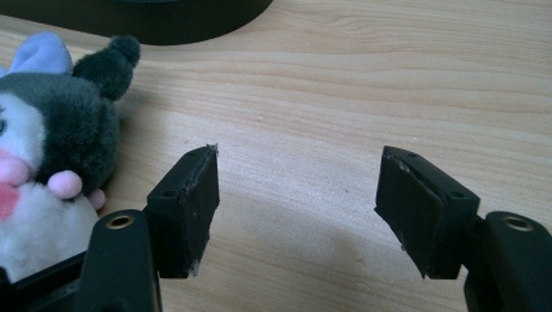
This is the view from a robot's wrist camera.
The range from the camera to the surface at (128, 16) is 16.9 centimeters.
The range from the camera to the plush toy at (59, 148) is 10.1 centimeters.
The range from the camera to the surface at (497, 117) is 15.4 centimeters.
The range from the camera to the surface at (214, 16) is 17.6 centimeters.
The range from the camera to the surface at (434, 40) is 18.5 centimeters.
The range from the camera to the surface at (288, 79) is 17.0 centimeters.
